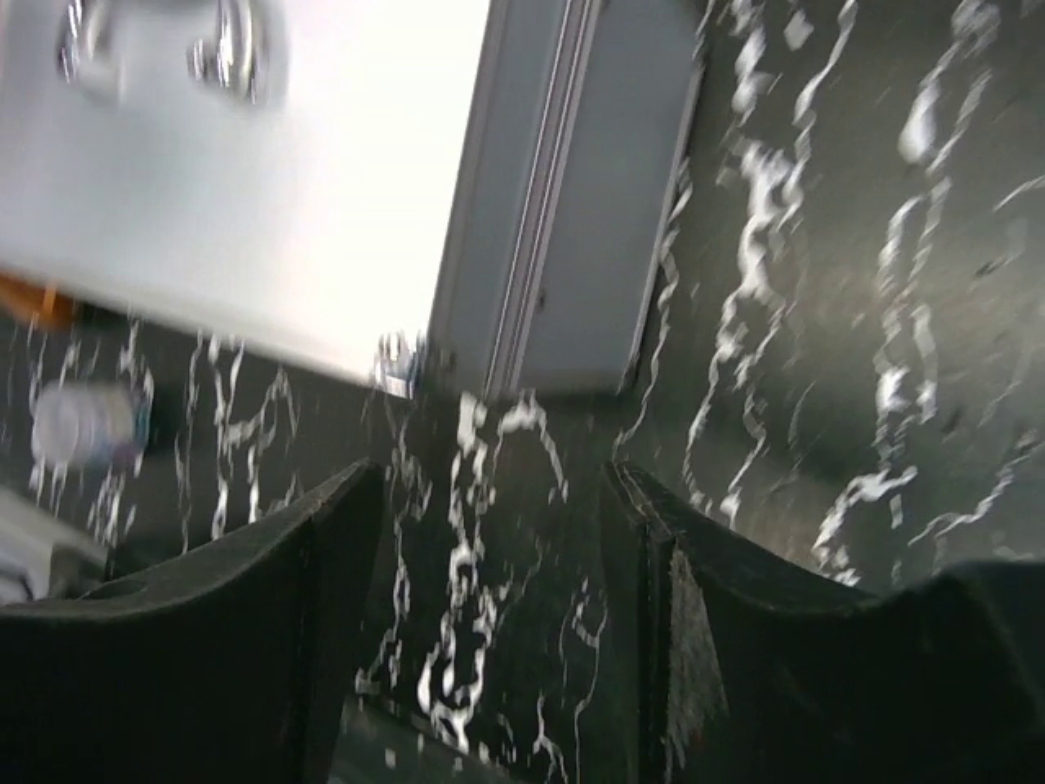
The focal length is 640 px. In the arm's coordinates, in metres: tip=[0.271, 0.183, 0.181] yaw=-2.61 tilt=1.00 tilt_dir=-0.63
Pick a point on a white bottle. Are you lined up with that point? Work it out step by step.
White bottle: pixel (88, 423)
Where the gripper would land, going straight down: (684, 438)
Gap right in the image ≈ -0.408 m
Gap up in the image ≈ 0.000 m
Image right, in the arm's axes = (cos(yaw), sin(yaw)) = (cos(-2.61), sin(-2.61)) = (-0.862, -0.507)
Image up, in the arm's axes = (-sin(yaw), cos(yaw)) = (0.507, -0.862)
Move = gap right × image right + gap up × image up = -0.408 × (-0.862, -0.507) + 0.000 × (0.507, -0.862) = (0.352, 0.207) m
New position = tip + move = (0.271, 0.183) + (0.352, 0.207) = (0.623, 0.390) m
Length of the move = √(0.352² + 0.207²) = 0.408 m
Lined up (within 0.02 m)? 0.408 ≥ 0.02, so no
